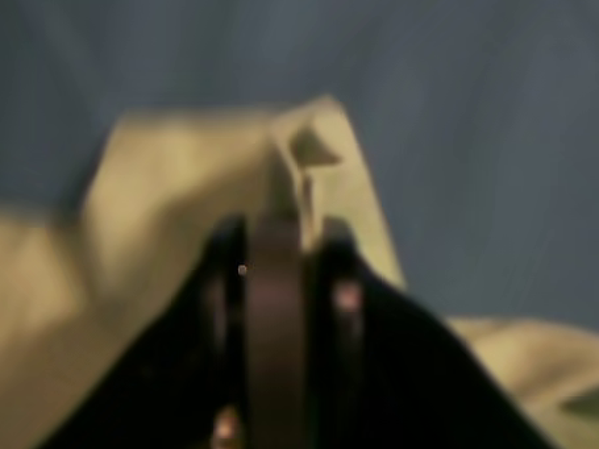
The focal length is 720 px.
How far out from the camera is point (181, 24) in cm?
21.4

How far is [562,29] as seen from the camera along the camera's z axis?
0.180 m

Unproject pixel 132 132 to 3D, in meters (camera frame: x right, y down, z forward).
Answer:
(-0.048, -0.026, 0.211)

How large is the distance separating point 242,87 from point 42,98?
67mm

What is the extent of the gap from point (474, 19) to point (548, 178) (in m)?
0.045

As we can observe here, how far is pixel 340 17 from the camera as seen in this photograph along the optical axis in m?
0.199

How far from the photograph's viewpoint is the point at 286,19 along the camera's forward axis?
0.204 m

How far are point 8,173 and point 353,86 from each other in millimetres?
110

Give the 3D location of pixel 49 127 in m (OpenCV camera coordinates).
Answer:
(-0.076, -0.029, 0.222)

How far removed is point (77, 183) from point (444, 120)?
108 millimetres

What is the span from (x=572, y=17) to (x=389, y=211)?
64mm

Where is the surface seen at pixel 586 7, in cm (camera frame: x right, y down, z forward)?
(6.9, -5.2, 17.9)

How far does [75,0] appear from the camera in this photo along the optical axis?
0.228m

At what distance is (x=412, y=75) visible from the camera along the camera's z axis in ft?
0.622

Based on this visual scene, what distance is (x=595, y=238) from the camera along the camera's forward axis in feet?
0.555

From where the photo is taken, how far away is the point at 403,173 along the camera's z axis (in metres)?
0.186

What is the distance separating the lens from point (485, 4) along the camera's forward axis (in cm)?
18.7

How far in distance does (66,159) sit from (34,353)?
0.058 m
